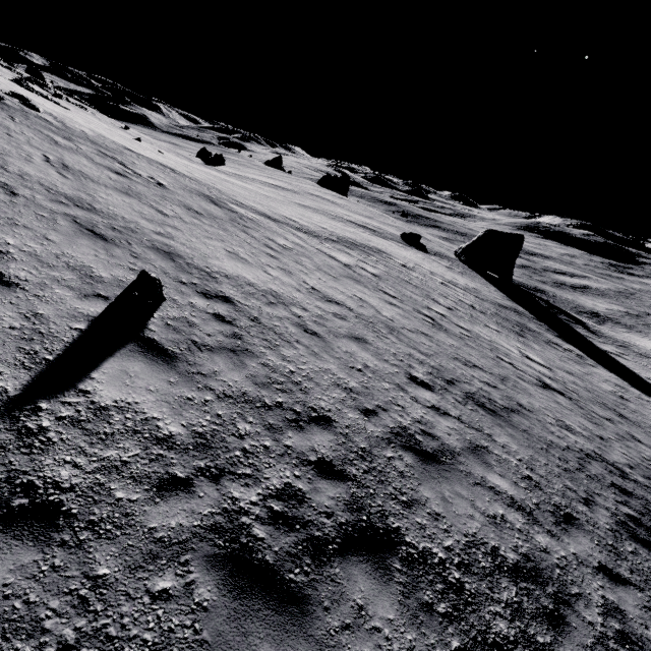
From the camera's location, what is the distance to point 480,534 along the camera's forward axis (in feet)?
18.4

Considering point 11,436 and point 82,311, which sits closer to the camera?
point 11,436

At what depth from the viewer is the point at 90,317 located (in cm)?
570

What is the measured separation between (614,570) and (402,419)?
479cm

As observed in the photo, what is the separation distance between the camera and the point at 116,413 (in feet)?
14.7

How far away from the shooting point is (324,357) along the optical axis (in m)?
8.12

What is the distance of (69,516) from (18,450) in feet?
3.22

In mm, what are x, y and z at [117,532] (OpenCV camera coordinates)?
(-2192, 2181, 3430)

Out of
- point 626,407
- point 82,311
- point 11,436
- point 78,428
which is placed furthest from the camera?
point 626,407

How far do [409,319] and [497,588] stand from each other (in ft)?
31.5

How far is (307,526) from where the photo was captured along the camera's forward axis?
4.46m

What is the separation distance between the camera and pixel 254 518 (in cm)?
421

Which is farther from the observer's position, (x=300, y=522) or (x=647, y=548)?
(x=647, y=548)

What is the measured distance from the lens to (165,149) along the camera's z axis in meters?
42.7

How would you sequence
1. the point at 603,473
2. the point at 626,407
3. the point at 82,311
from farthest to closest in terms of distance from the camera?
1. the point at 626,407
2. the point at 603,473
3. the point at 82,311

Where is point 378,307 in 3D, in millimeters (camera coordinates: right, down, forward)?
(2149, -716, 13102)

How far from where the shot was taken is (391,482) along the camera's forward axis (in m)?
5.72

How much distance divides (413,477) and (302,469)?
7.38ft

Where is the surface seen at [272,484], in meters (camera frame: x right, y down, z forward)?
(-0.77, 2.31, 4.72)

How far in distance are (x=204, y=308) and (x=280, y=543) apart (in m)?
5.23

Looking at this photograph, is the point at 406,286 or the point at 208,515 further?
the point at 406,286

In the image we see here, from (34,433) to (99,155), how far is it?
14.1 meters

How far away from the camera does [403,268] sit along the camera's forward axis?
23.5 meters
